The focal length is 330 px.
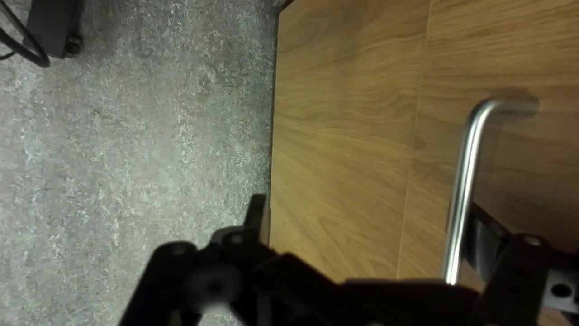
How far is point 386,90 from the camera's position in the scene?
0.330m

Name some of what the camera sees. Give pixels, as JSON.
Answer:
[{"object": "metal handle", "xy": [466, 181]}]

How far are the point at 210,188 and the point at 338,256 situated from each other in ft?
1.798

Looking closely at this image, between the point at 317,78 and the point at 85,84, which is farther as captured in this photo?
the point at 85,84

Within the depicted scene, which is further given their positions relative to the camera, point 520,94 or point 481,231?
point 520,94

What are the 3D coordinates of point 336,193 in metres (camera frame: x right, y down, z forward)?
(0.064, 0.041, 0.465)

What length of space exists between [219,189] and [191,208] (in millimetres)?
92

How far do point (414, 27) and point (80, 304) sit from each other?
1.021 metres

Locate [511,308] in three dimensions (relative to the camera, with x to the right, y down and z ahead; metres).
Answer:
(0.050, 0.033, 0.076)

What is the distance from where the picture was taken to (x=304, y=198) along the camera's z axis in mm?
616

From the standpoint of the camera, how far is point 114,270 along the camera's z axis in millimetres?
891

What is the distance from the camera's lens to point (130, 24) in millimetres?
770

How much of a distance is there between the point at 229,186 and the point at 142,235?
0.261 meters

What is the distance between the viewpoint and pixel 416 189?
0.278 meters

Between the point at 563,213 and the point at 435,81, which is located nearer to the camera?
the point at 563,213

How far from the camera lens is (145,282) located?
94 millimetres

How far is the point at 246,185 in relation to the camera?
3.115 feet

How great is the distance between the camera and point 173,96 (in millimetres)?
836
